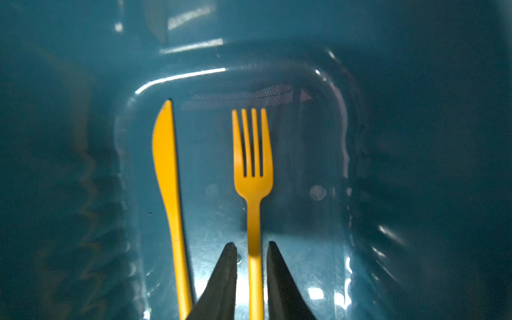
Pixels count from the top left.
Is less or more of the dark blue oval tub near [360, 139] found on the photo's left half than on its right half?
less

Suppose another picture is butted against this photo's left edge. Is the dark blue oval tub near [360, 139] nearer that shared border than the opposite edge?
no

